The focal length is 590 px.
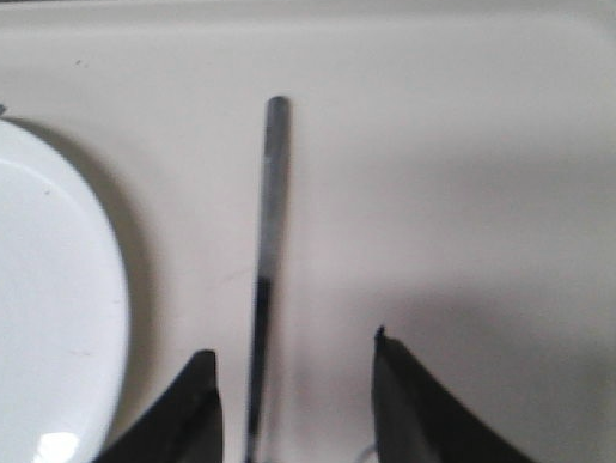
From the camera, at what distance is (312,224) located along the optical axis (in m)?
0.214

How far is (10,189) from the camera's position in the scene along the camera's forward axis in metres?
0.232

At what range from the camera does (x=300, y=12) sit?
0.226 m

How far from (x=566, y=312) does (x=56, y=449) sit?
0.602ft

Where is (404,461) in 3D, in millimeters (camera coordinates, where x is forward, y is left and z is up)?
(90, -14, -34)

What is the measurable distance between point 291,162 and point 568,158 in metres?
0.096

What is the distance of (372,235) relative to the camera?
21.1 cm

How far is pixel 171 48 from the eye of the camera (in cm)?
23.3

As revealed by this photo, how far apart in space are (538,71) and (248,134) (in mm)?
107

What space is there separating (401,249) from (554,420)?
0.072m

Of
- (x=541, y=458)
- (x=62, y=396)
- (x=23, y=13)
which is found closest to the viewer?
(x=541, y=458)

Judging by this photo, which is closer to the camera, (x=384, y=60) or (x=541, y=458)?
(x=541, y=458)

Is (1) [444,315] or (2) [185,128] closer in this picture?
(1) [444,315]

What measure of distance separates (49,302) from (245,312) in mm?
77

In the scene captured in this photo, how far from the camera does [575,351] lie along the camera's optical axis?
0.638 ft

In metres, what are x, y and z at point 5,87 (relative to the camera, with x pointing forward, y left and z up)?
(0.240, 0.125, 0.059)

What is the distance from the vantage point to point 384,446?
103 millimetres

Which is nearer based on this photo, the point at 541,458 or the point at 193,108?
the point at 541,458

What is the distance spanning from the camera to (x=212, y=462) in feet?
0.312

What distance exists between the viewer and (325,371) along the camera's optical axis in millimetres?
204

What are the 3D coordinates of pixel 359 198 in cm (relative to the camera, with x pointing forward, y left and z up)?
(21.4, -1.9, 1.2)

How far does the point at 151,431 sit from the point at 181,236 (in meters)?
0.141

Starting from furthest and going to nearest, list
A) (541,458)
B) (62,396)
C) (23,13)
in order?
(23,13) > (62,396) > (541,458)
